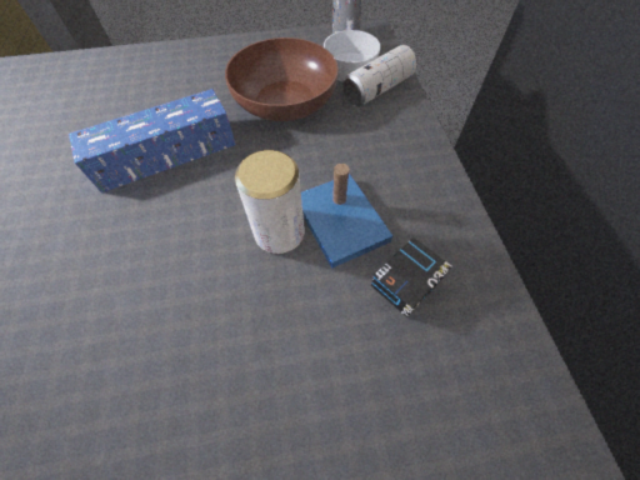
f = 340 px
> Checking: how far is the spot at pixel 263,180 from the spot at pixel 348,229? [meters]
0.141
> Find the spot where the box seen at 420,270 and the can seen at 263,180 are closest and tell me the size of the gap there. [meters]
0.105
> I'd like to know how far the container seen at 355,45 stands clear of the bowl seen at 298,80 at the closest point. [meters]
0.012
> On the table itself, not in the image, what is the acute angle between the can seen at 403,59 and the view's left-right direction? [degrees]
41
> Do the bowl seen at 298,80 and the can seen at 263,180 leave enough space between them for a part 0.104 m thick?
Yes.
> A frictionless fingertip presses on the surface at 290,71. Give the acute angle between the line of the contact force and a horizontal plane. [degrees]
56
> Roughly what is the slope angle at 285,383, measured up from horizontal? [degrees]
0
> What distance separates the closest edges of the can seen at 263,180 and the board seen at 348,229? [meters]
0.006
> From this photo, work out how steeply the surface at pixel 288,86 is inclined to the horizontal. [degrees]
1
